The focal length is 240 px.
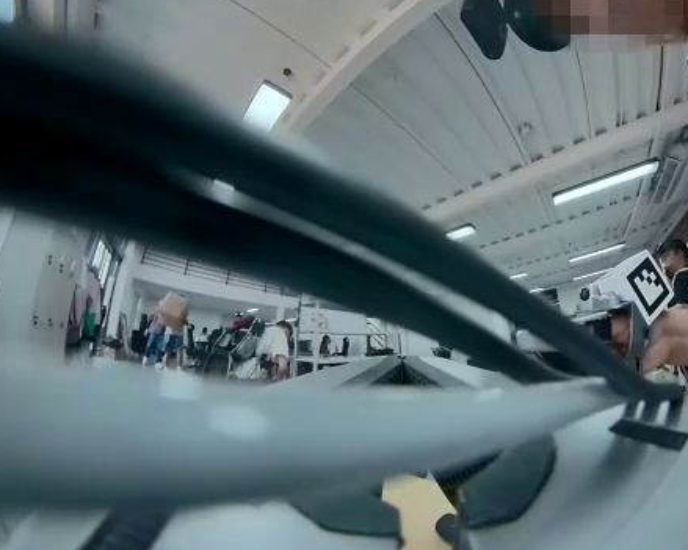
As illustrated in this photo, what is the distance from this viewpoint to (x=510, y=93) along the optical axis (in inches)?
44.58

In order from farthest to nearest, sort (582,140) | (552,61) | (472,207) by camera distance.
(472,207) → (582,140) → (552,61)

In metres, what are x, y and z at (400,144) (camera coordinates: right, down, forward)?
(0.463, -1.141, 1.832)

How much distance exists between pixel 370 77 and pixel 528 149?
5.345 feet

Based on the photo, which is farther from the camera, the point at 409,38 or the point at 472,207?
the point at 472,207

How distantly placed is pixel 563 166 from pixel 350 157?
2.105m

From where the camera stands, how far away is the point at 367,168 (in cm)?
217.3

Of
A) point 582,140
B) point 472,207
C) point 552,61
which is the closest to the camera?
point 552,61

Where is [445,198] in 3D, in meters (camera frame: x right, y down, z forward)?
(1.195, -0.909, 2.524)

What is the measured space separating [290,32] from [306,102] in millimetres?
473

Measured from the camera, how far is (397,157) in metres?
1.978

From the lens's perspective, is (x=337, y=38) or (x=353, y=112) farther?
(x=353, y=112)

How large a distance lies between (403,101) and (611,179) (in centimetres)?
214.7

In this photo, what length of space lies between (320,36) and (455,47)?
0.840 meters

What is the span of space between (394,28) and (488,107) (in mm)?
998

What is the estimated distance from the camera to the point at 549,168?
63.03 inches

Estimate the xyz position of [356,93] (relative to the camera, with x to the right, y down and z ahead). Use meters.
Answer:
(0.036, -1.282, 1.395)

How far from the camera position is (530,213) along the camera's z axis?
264.2cm

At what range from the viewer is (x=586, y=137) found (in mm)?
1234

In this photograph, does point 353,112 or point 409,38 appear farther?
point 353,112

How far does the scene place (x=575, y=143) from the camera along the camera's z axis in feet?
4.421

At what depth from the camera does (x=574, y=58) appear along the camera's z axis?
691mm

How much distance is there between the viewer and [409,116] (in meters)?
1.532
